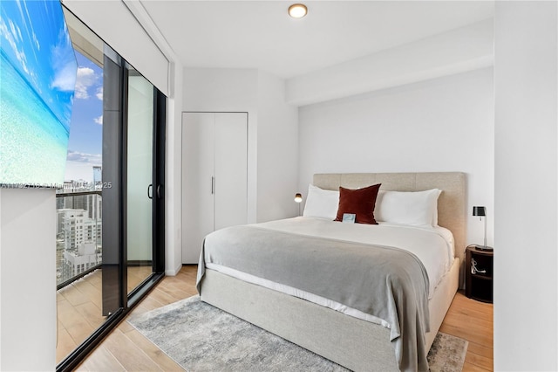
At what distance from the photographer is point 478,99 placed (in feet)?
9.47

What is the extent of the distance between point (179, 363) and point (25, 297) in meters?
1.08

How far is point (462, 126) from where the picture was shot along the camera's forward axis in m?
2.98

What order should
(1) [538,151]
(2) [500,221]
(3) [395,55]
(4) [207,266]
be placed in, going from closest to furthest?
(1) [538,151] < (2) [500,221] < (4) [207,266] < (3) [395,55]

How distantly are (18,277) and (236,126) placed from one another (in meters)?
3.04

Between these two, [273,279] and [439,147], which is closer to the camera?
[273,279]

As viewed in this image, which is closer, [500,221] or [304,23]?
[500,221]

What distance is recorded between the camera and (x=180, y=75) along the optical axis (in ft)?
11.6

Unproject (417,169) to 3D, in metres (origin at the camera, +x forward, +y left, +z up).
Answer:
(3.30, -1.67, 0.19)

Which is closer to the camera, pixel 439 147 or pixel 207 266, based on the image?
pixel 207 266

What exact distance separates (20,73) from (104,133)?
1.49 meters

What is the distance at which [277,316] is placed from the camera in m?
1.99

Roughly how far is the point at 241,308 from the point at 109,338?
0.96 m

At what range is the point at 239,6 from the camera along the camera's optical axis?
2.38 m

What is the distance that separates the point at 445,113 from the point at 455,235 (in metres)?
1.37

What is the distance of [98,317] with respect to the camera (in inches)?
84.4

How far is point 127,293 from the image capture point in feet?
8.16

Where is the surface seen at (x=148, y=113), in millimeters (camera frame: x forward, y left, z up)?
(3160, 1507, 832)

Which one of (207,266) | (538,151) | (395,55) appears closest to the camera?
(538,151)

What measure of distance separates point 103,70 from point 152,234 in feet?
6.05

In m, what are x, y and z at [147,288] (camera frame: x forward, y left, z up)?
(2.82, 1.35, -1.06)

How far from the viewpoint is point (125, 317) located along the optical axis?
228cm

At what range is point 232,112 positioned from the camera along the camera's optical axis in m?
3.72
